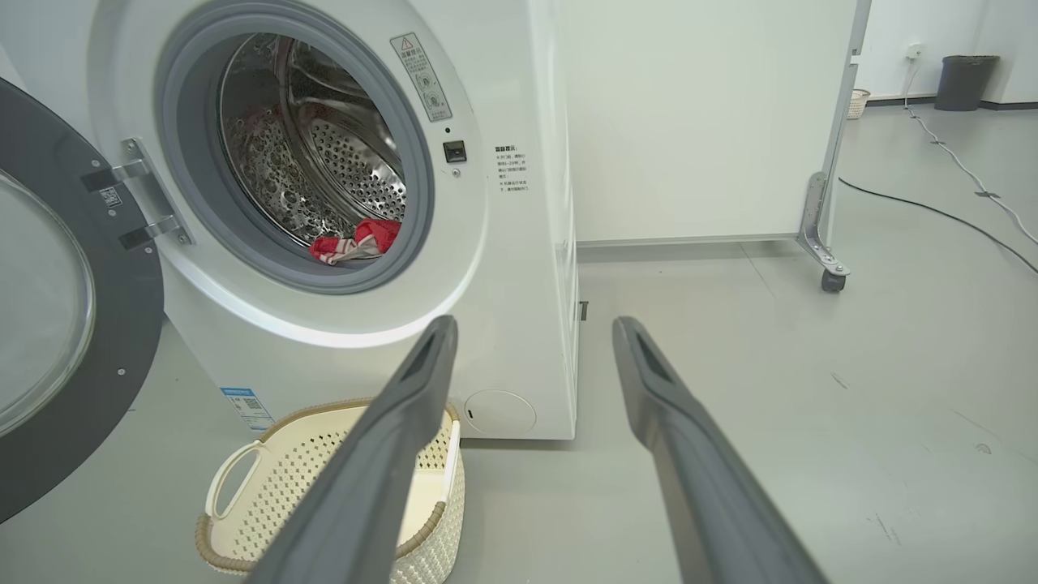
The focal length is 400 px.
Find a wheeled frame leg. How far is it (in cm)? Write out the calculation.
Location: (834, 276)
Edges: (807, 188), (832, 291)
Span in pixels = sqrt((832 - 807)**2 + (291 - 188)**2) = 106 px
Physical span ~ 23.4 cm
Depth = focal length * physical span / span in pixels = 400 * 23.4 / 106 = 88.3 cm
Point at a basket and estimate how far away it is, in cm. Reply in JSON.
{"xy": [293, 448], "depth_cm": 52.8}
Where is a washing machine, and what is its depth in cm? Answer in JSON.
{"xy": [229, 126], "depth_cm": 49.5}
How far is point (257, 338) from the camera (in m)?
0.530
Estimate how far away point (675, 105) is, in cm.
80.6
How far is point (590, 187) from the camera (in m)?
0.932
